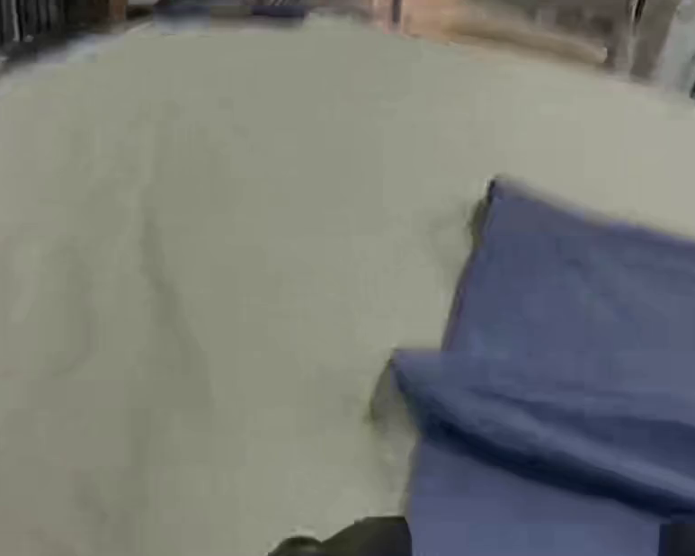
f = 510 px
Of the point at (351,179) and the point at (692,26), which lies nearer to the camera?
the point at (351,179)

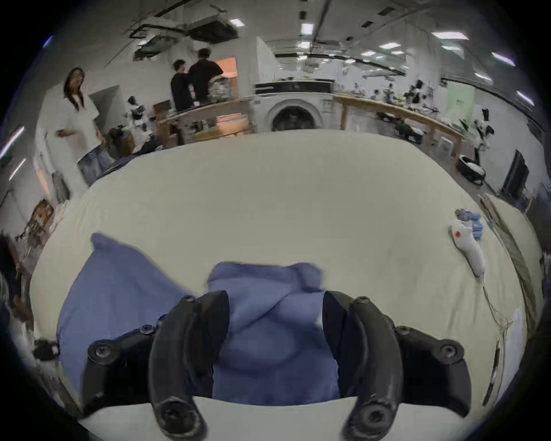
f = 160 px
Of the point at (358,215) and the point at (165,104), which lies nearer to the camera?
the point at (358,215)

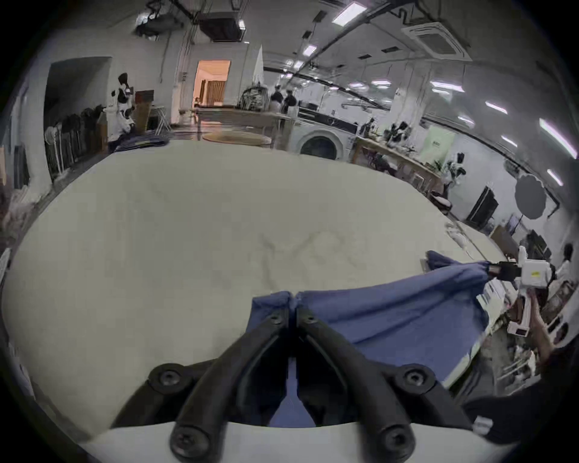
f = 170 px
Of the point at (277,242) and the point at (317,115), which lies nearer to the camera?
the point at (277,242)

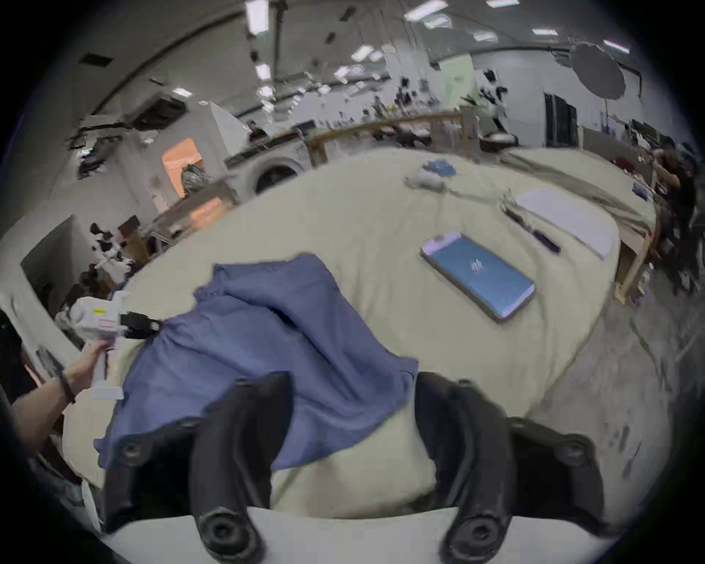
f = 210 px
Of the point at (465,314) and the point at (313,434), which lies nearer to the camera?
the point at (313,434)

